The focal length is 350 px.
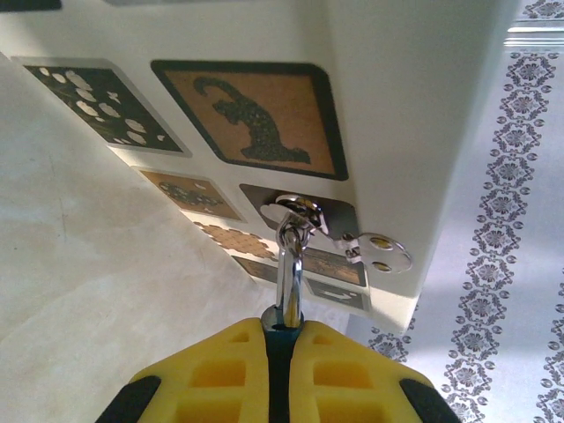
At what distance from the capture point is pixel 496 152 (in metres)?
0.603

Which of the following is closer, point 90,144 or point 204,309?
point 90,144

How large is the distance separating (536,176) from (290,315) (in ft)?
2.181

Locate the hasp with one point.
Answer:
(381, 252)

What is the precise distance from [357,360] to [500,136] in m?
0.675

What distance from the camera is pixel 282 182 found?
0.223ft

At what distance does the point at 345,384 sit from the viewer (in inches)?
2.87

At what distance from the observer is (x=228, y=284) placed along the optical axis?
0.171 metres

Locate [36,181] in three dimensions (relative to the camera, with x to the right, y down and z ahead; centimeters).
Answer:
(-5.4, -0.7, 7.7)

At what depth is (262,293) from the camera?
21.1 centimetres

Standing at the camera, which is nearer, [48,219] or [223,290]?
[48,219]

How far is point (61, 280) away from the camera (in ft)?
0.287

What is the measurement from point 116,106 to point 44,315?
0.056m

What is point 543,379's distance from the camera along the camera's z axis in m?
0.539

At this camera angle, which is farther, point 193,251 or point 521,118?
point 521,118

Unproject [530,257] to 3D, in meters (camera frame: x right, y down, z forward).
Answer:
(0.419, 0.072, 0.566)

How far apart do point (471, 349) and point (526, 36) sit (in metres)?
0.545

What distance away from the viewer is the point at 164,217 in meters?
0.118
